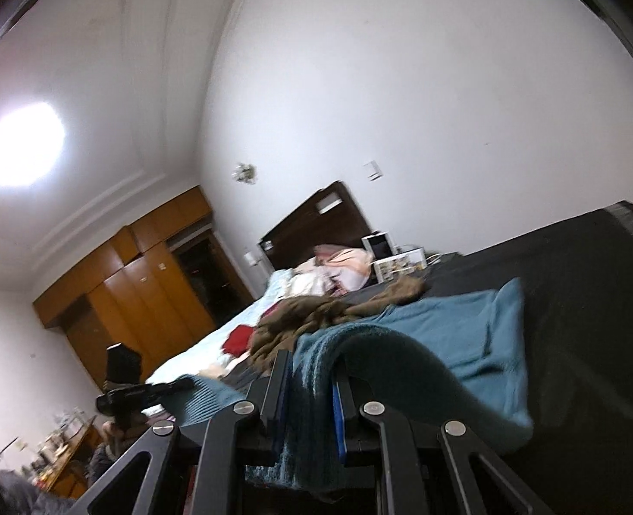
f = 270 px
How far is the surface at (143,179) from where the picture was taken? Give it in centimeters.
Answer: Around 310.6 centimeters.
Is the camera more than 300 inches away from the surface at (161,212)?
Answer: nope
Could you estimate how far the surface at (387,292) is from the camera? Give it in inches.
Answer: Its depth is about 25.9 inches.
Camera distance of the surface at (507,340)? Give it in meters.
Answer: Looks like 0.256 meters.
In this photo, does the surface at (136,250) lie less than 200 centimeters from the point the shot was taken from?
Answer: nope
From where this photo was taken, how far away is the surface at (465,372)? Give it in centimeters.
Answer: About 27.1 centimeters from the camera.
